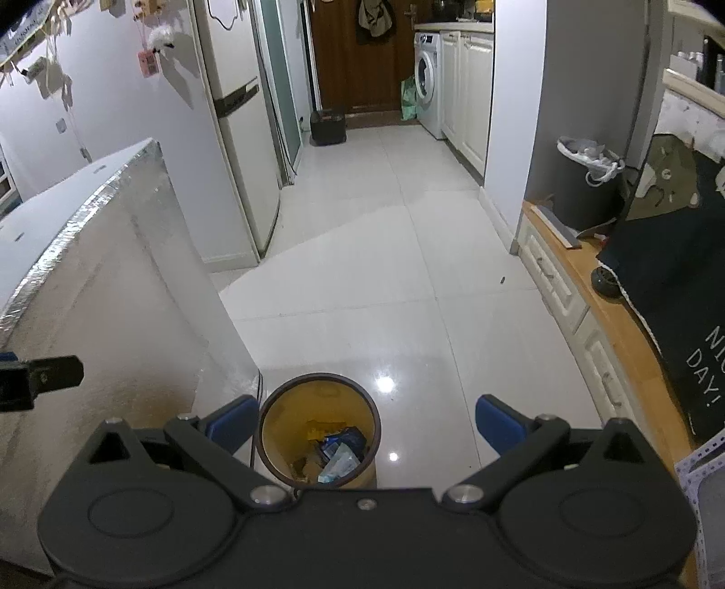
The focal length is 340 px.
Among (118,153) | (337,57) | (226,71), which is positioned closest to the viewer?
(118,153)

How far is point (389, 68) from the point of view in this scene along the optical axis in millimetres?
2437

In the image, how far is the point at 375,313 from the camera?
1.165 meters

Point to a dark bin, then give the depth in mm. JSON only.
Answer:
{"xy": [580, 182], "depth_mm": 880}

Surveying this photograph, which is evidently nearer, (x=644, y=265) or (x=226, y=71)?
(x=644, y=265)

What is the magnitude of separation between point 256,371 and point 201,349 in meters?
0.365

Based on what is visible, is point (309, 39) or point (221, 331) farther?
point (309, 39)

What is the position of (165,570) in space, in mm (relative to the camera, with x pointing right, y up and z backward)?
(-30, -37, -31)

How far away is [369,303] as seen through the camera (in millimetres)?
1198

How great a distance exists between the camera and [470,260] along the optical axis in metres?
1.319

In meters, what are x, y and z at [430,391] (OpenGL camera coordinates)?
(0.171, -0.223, -0.951)

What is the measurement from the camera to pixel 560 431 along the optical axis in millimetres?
77

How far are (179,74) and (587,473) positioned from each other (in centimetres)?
126.0

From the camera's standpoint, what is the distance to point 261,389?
38.41 inches

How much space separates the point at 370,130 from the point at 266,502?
9.552 ft

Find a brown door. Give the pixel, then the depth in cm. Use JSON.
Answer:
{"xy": [357, 54], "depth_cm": 231.3}

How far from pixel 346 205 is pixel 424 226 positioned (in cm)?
43.0

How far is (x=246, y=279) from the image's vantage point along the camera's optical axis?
4.372ft

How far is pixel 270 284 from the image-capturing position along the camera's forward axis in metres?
1.301
